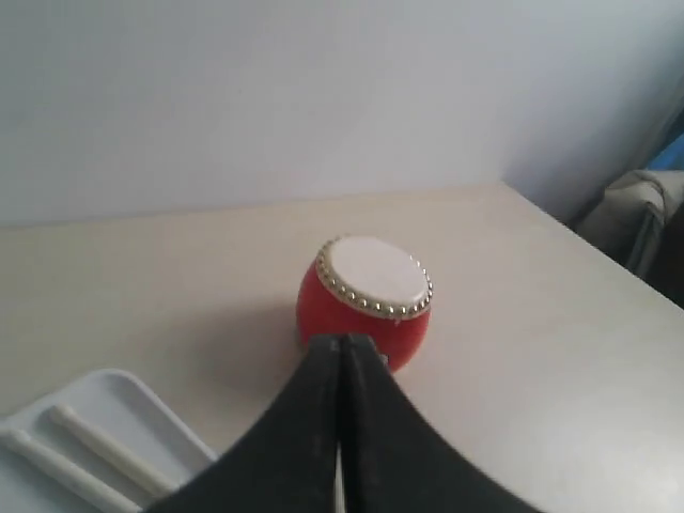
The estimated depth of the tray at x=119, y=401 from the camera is 0.450 metres.
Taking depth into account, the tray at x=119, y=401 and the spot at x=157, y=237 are 0.243 metres apart.
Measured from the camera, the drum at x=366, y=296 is 0.487 metres away.
